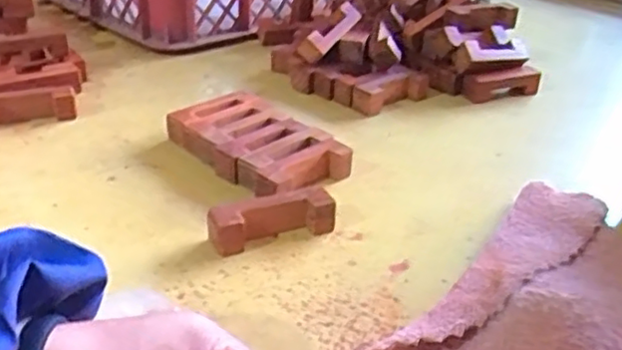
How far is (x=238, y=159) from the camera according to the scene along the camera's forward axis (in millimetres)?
469

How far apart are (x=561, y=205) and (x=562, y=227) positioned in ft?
0.085

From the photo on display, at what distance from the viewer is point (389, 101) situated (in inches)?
23.87

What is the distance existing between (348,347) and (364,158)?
207mm

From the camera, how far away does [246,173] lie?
1.531ft

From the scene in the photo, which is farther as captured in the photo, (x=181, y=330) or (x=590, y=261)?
(x=590, y=261)

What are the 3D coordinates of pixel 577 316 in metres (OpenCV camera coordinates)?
(0.126, 0.067, 0.316)

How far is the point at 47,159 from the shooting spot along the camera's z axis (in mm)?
499

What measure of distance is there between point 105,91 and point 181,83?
0.071m

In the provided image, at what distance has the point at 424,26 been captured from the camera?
2.166 feet

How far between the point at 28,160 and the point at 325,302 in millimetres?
261

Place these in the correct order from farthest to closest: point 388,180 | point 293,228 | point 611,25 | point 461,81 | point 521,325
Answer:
1. point 611,25
2. point 461,81
3. point 388,180
4. point 293,228
5. point 521,325

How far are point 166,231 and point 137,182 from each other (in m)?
0.071

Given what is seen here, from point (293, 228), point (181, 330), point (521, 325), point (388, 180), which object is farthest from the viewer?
point (388, 180)

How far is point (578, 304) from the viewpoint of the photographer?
0.323m

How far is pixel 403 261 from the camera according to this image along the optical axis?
0.403m

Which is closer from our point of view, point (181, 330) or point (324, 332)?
point (181, 330)

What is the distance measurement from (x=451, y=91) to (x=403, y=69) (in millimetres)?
52

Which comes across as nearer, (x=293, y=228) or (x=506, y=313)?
(x=506, y=313)

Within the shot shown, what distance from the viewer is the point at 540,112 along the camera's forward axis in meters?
0.621

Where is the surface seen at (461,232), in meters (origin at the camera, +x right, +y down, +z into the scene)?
(0.095, 0.037, 0.427)

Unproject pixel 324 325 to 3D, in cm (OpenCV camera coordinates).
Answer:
(0.7, 7.9, 35.6)

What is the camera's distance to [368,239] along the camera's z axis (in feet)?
1.400
